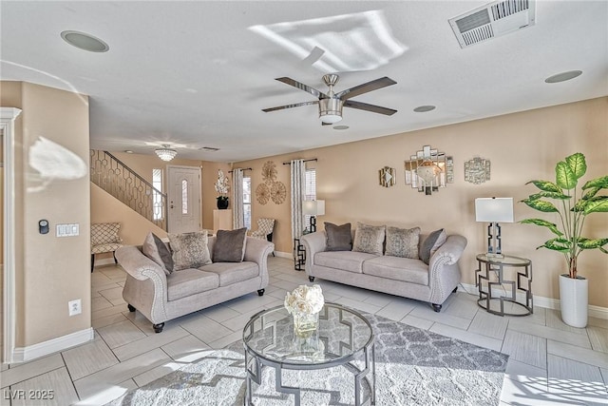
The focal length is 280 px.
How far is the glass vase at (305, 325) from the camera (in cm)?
212.1
